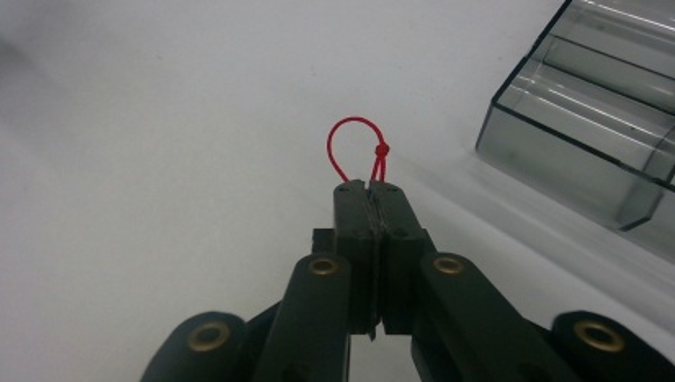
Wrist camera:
In camera coordinates, the white tabletop at (x=152, y=157) has a depth of 19.0 centimeters.
Relative to the camera, the spot at pixel (x=523, y=111) sits at a depth of 16.8 centimeters.
From the viewpoint of this photo, the spot at pixel (x=329, y=20) is 21.4 centimeters away.
From where the picture was taken, the spot at pixel (x=250, y=137) is about 18.6 centimeters away.
A straight line from the spot at pixel (x=250, y=137) to the white tabletop at (x=152, y=157) would be 5.5 centimeters long.
